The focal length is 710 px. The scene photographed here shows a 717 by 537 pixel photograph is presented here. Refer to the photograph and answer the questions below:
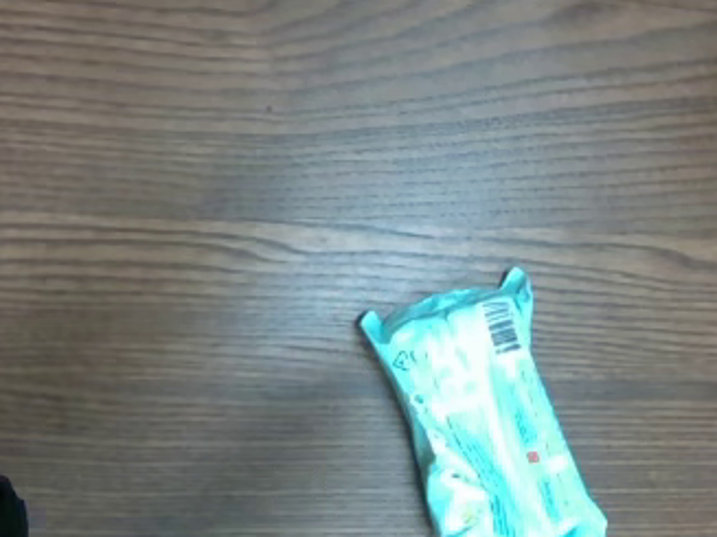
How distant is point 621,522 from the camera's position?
0.341 meters

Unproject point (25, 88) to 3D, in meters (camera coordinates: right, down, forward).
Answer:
(-0.145, -0.078, 0.318)

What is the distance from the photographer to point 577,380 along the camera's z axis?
0.343 meters

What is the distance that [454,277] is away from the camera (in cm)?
33.7

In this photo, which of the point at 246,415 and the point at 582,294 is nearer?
the point at 246,415

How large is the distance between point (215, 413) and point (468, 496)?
11.6 centimetres

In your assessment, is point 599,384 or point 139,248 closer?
point 139,248

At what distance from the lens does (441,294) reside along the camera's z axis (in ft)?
1.095

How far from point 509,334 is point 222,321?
128 mm

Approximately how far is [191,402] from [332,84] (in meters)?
0.159

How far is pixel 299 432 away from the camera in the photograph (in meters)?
0.324

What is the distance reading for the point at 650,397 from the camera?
34.7 cm

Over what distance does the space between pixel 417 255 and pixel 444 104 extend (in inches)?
2.94

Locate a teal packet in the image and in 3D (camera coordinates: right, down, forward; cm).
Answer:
(485, 441), at (5.6, 7.6, 30.9)

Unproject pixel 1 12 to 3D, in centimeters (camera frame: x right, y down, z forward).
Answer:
(-15.6, -11.2, 31.8)

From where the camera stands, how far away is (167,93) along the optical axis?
0.325 metres

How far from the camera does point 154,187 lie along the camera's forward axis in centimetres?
32.2
